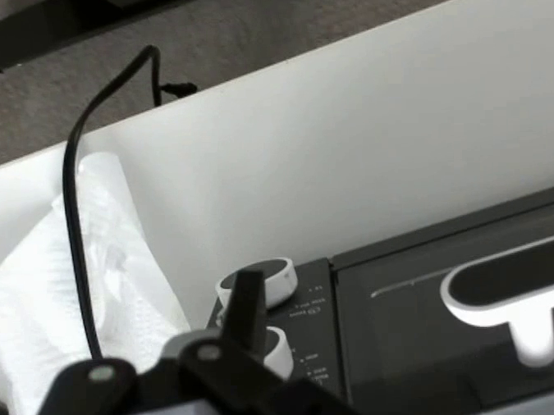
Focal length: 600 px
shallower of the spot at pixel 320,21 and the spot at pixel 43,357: spot at pixel 43,357
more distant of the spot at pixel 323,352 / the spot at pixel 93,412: spot at pixel 323,352
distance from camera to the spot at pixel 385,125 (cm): 38
